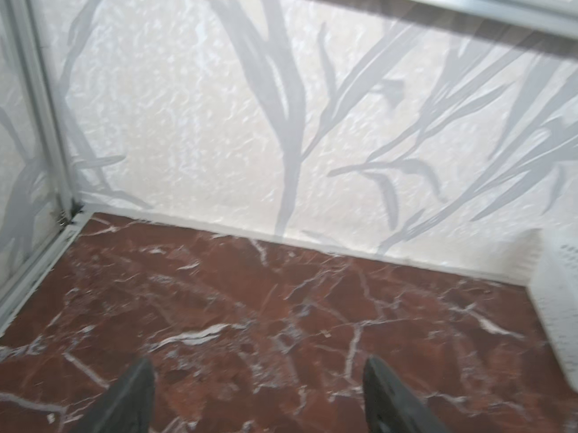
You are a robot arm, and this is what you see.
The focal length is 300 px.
| the point at [88, 318] depth (centimetres) | 35.4 |
| the point at [142, 78] camera distance (centimetres) | 40.9 |
| the point at [559, 88] distance from lens (centimetres) | 45.0 |
| the point at [24, 1] z-depth (centimetres) | 33.5 |
